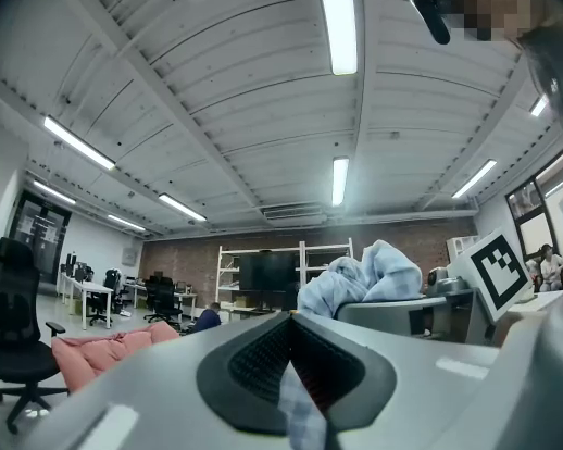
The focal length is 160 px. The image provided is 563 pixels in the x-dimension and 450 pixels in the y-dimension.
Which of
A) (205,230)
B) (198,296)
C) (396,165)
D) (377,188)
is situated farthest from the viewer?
(205,230)

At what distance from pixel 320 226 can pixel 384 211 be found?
1.84 meters

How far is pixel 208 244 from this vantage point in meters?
4.97

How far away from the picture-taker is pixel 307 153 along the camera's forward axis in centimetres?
241.8

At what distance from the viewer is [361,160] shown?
244.6 centimetres

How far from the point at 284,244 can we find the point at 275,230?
0.47 metres

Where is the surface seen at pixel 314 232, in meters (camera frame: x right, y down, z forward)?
(0.888, 0.186, 4.314)

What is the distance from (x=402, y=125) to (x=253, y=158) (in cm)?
223.6

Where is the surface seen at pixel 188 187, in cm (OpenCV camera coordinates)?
(-197.0, -81.1, 321.3)

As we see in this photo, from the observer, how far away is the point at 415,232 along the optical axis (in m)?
3.57

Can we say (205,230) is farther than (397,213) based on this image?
Yes

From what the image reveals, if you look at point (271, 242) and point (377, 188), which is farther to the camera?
point (271, 242)

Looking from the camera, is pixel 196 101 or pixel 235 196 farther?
pixel 235 196

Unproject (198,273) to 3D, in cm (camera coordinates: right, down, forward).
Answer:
(-259.7, 147.6, 467.4)

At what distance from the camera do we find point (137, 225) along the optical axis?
423.2 centimetres

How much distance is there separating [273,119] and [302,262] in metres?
2.65

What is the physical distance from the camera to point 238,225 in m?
4.98

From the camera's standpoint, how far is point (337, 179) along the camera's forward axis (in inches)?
92.23

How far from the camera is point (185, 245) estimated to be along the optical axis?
516.6 cm

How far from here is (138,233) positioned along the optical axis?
502.7 cm

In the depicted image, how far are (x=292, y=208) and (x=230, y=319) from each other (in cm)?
317.8

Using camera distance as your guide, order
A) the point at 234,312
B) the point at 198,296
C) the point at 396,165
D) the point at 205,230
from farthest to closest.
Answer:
the point at 205,230
the point at 198,296
the point at 234,312
the point at 396,165

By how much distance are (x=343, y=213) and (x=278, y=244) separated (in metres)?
1.89
